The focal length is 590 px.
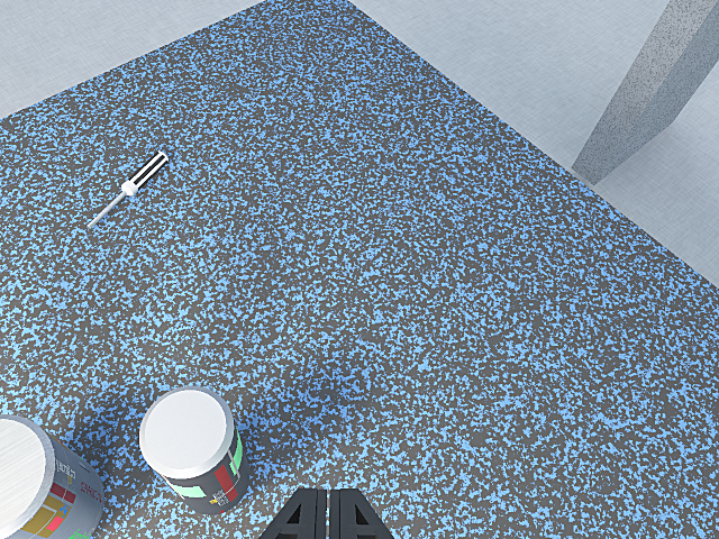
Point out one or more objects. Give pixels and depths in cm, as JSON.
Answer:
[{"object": "can", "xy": [196, 449], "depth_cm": 32.6}, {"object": "screwdriver", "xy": [136, 182], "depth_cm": 56.6}]

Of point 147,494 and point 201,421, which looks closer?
point 201,421

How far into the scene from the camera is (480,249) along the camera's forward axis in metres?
0.57

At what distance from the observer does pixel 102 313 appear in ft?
1.66

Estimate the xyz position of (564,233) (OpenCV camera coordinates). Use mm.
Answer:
(204, -36, 595)

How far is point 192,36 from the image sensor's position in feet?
2.30

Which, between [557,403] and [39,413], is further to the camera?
[557,403]

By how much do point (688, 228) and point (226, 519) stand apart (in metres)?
1.71

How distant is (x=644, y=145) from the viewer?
6.253 ft

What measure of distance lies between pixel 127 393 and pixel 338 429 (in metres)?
0.17

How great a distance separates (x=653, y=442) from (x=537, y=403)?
0.316 feet

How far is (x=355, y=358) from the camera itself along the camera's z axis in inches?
19.91

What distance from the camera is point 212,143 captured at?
617 mm

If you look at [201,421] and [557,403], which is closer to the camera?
[201,421]

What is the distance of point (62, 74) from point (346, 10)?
1.48 metres

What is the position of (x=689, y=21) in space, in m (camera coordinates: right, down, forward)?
(0.732, -0.551, 1.336)

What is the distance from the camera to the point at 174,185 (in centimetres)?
58.4

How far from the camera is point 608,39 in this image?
2170 mm
